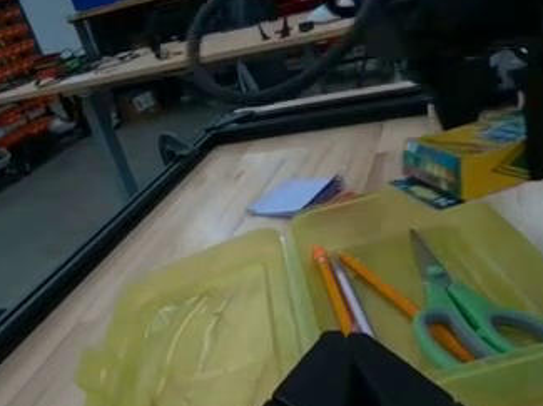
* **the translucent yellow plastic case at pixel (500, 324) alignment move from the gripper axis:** Right 4.1in, down 3.3in.
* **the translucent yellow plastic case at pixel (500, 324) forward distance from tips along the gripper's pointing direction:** 7.4in.
